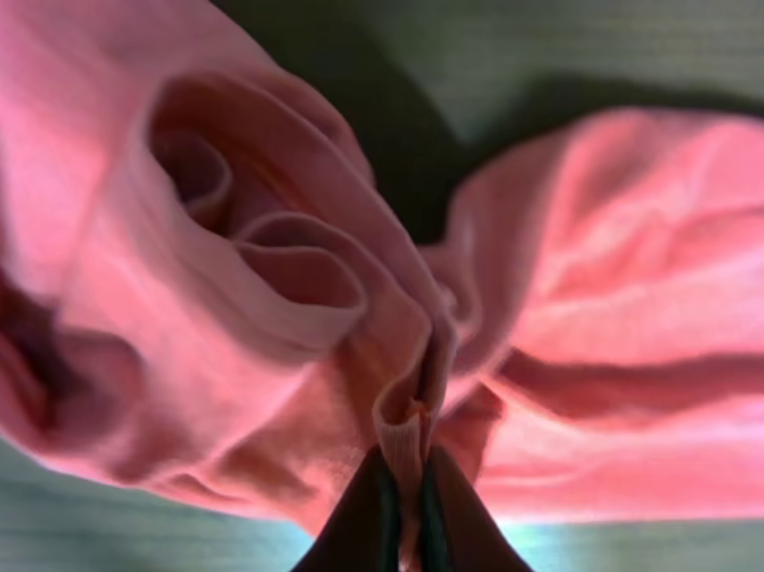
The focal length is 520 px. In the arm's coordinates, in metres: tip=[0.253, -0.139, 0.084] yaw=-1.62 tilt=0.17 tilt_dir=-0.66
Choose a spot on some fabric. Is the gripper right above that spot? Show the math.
Fabric: pixel (552, 367)
Where the gripper would land: (380, 298)
Offset right in the image ≈ 0.064 m
Offset up in the image ≈ -0.026 m
Image right, in the arm's axes = (cos(yaw), sin(yaw)) = (cos(-1.62), sin(-1.62)) = (-0.049, -0.999)
Image up, in the arm's axes = (-sin(yaw), cos(yaw)) = (0.999, -0.049)
Move = offset right * image right + offset up * image up = 0.064 * (-0.049, -0.999) + (-0.026) * (0.999, -0.049) = (-0.029, -0.063) m
New position = tip + move = (0.253, -0.139) + (-0.029, -0.063) = (0.224, -0.202) m
Length of the move = sqrt((-0.029)^2 + (-0.063)^2) = 0.069 m
Lined up (within 0.02 m)? 0.069 >= 0.02, so no
